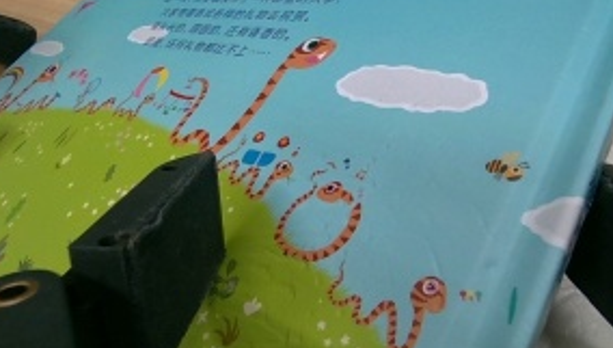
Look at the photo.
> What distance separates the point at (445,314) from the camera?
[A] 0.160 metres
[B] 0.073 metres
B
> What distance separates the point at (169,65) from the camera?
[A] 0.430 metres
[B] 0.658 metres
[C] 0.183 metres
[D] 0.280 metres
C
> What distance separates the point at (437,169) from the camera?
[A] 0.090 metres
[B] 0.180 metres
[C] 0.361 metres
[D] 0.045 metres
A
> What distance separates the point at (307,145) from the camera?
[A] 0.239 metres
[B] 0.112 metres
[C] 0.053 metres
B
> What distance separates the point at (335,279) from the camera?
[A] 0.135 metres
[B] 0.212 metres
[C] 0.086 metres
C
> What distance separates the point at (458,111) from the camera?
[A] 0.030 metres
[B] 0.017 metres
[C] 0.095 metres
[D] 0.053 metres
C
